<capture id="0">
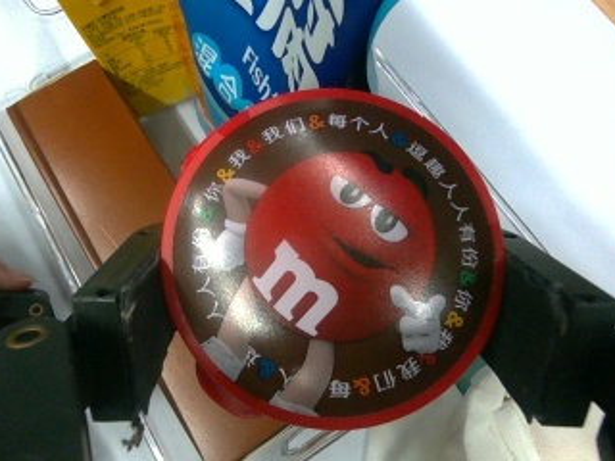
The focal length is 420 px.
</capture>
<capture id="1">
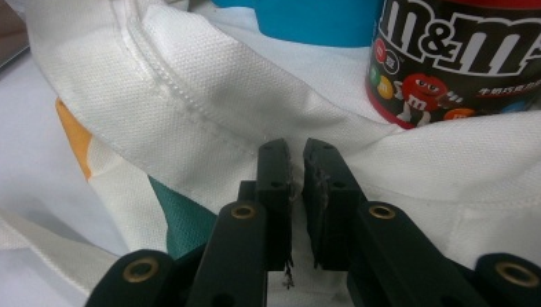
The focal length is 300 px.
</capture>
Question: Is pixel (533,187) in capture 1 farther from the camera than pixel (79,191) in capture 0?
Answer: No

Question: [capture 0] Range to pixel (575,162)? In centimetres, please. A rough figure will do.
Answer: 26

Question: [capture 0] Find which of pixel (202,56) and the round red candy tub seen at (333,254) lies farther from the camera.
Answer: pixel (202,56)

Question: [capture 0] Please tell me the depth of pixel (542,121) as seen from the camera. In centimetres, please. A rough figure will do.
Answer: 26

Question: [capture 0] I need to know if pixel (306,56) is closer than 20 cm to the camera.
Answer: Yes

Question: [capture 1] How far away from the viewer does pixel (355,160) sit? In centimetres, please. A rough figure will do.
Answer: 10

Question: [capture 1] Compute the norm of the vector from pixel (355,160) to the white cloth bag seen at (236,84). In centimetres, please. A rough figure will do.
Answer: 5

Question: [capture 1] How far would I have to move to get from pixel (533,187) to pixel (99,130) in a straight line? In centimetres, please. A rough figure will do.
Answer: 12

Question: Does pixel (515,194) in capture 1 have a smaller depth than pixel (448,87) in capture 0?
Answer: Yes

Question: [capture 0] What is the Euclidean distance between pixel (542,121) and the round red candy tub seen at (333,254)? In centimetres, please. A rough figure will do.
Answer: 24

